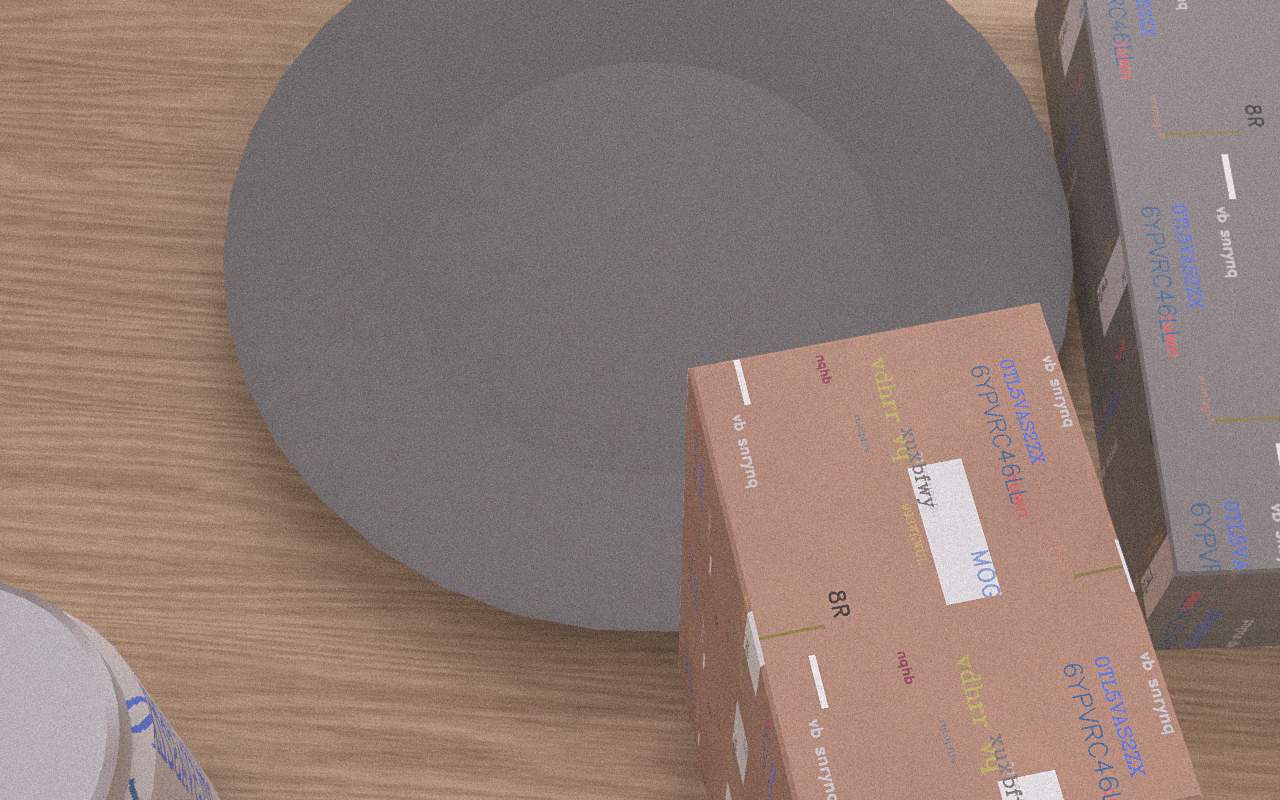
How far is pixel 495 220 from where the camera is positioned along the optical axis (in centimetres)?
57.3

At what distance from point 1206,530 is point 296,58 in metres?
0.278

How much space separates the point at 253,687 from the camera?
20.42 inches

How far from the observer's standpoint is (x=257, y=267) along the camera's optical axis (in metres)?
0.551

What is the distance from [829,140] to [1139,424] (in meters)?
0.133

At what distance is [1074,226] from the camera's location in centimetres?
56.3

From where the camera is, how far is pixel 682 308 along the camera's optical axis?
0.560 m

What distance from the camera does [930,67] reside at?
58.1cm

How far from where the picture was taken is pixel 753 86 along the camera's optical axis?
0.591 m

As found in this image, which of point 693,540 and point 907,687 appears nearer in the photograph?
point 907,687

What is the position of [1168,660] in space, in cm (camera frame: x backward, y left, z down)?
(-52.0, -13.3, 6.5)

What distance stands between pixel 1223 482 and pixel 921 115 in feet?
0.487

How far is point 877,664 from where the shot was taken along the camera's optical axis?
0.345 metres

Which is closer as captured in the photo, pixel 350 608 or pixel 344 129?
pixel 350 608

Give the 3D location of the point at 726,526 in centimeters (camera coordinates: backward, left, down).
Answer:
(-35.6, -1.5, 2.2)

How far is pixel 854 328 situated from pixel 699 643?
0.453ft

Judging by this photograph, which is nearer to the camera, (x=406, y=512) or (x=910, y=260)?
(x=406, y=512)
